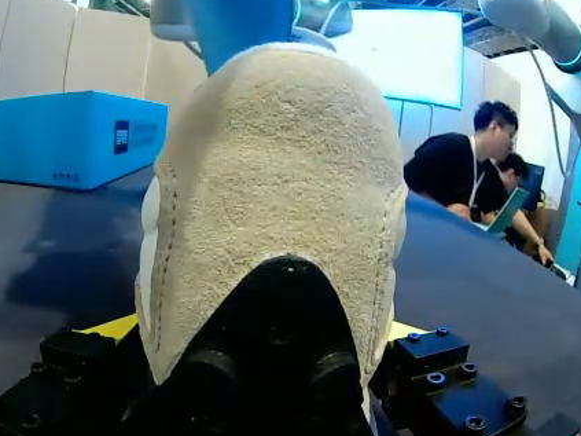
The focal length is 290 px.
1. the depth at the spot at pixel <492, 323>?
approx. 17.2 centimeters
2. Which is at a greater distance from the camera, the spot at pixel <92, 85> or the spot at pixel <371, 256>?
the spot at pixel <92, 85>
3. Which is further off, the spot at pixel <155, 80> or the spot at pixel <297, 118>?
the spot at pixel <155, 80>
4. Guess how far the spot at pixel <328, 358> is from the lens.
approx. 6.7 centimeters
